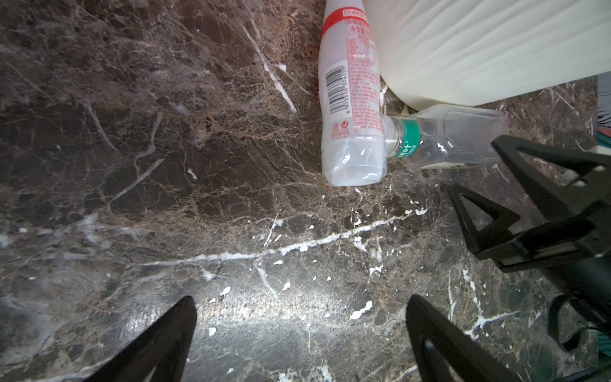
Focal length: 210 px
Question: Which way should I jog the tool to line it up with the red-capped bottle seen at x=350, y=100, left or right?
Answer: Right.

Question: How far should the end effector advance along its axis to be level with the red-capped bottle seen at x=350, y=100? No need to be exact. Write numbers in words.
Answer: Twelve centimetres.

Question: wrist view, how much up or down to line the jaws with the red-capped bottle seen at x=350, y=100? No need to be exact. Write numbers in words.
Answer: Seven centimetres up.

